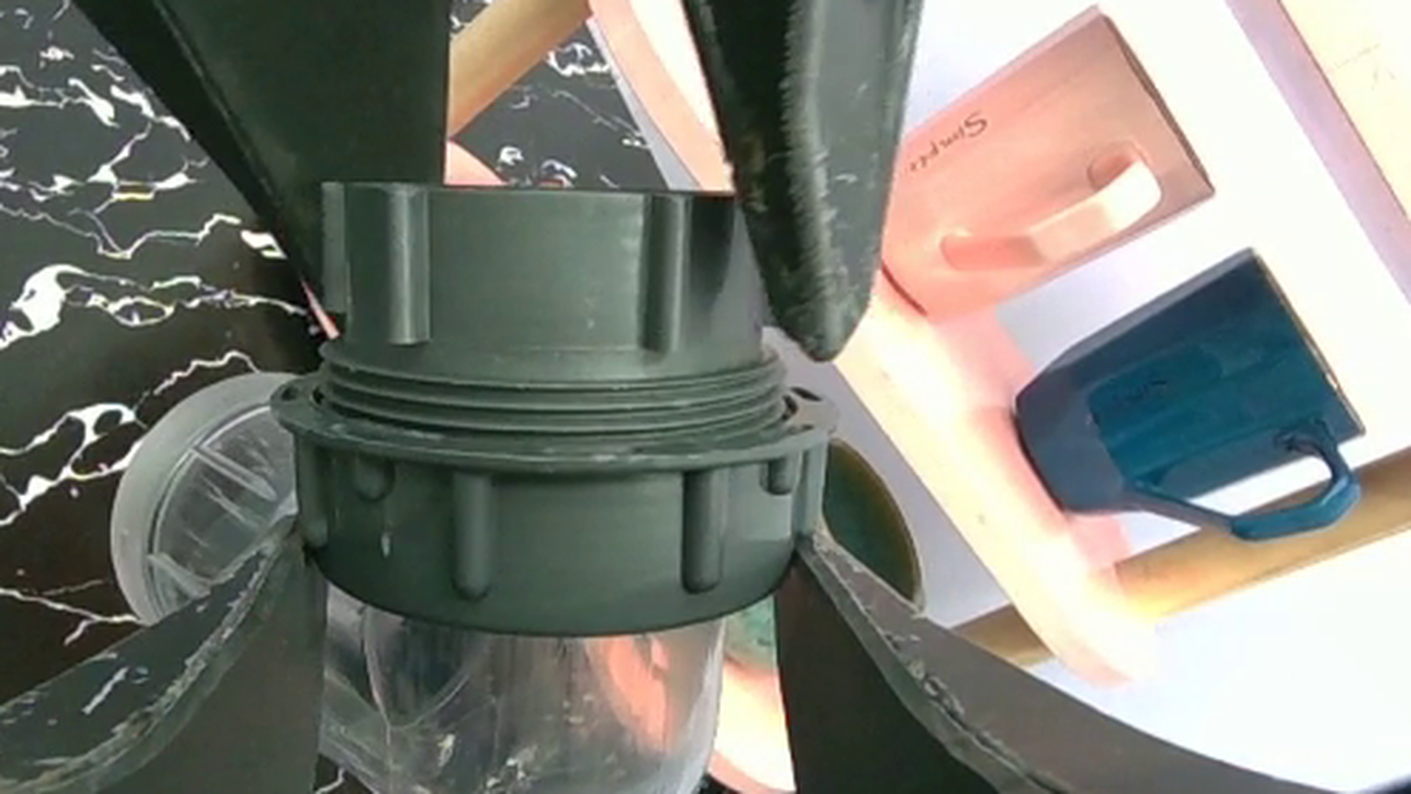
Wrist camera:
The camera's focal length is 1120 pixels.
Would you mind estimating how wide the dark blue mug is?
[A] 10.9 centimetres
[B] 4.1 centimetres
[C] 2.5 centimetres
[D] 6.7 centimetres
A
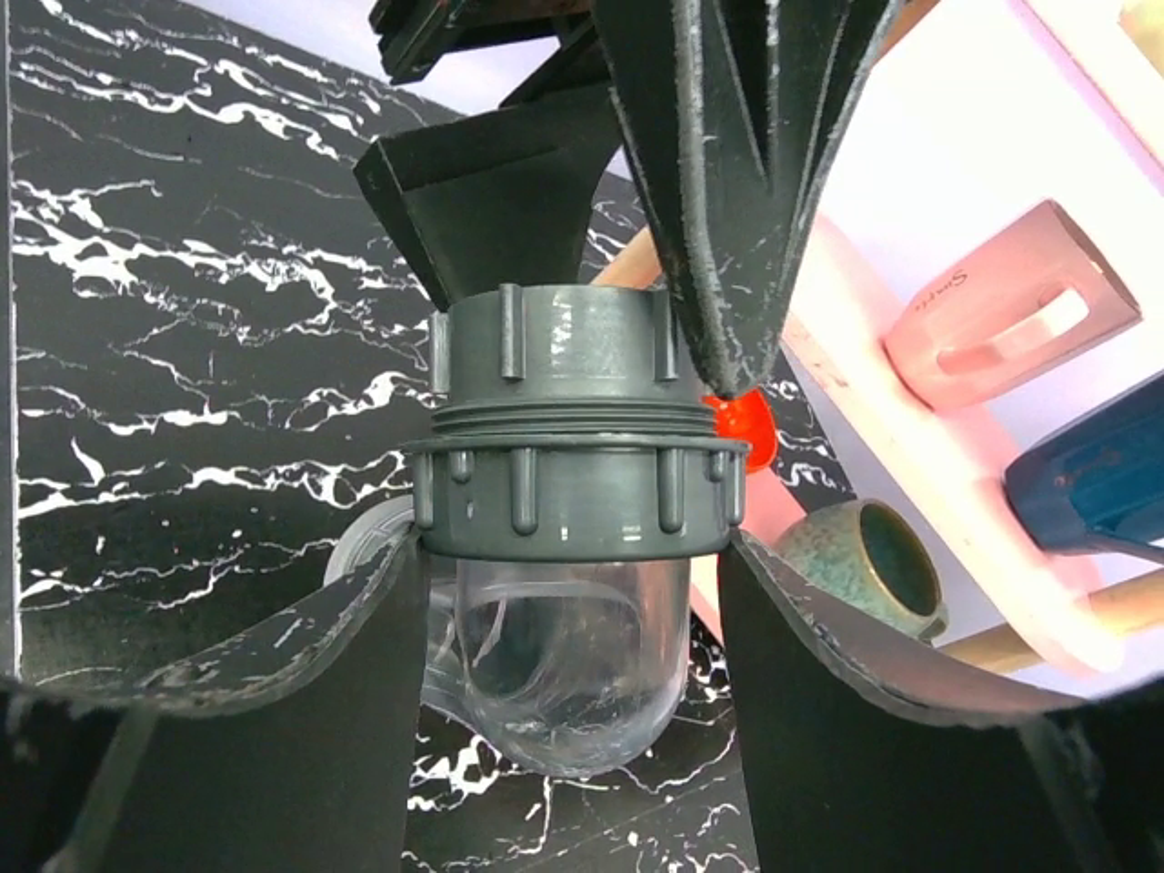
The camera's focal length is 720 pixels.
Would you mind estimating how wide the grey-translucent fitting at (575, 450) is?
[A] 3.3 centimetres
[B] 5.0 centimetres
B
